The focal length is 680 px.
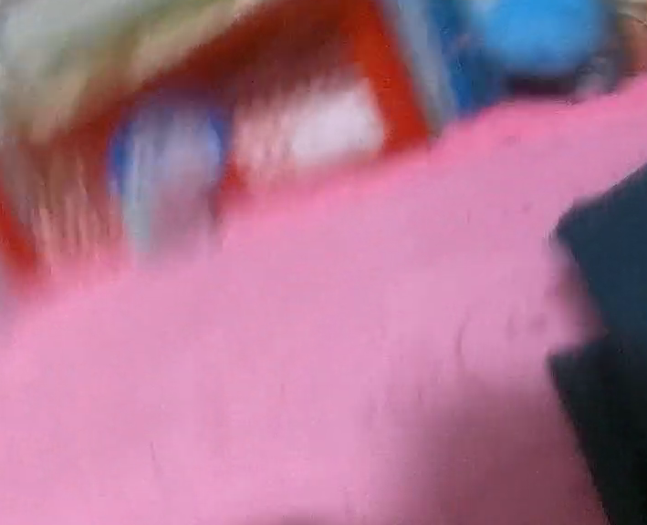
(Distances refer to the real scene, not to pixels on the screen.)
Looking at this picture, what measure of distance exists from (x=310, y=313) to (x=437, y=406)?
8.7cm

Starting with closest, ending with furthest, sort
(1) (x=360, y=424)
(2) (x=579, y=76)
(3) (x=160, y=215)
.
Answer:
(1) (x=360, y=424) → (2) (x=579, y=76) → (3) (x=160, y=215)

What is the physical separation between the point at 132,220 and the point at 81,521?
287 millimetres

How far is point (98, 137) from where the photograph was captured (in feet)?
1.53

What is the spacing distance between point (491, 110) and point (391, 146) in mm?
71

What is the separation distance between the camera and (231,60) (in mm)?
432

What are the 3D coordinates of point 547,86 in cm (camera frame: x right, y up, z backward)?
(13.7, 11.4, -40.2)

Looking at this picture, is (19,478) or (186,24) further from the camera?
(186,24)

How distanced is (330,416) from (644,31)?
353 millimetres

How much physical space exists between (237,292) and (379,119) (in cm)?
17.9

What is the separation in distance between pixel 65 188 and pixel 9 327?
4.95 inches

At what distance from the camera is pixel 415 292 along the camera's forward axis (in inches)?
9.76

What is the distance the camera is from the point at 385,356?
0.717 feet

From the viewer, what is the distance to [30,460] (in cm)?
25.3

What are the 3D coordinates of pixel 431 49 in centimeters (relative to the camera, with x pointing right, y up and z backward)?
(6.8, 14.0, -42.5)

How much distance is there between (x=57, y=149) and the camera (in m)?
0.47

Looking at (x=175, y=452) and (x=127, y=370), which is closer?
(x=175, y=452)

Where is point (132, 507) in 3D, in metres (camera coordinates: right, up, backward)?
(-0.062, -0.076, -0.202)

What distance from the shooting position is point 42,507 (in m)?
0.22

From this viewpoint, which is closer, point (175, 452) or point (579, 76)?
point (175, 452)

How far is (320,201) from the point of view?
0.37 meters

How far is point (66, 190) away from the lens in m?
0.49

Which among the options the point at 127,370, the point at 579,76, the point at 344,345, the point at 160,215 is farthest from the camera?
the point at 160,215
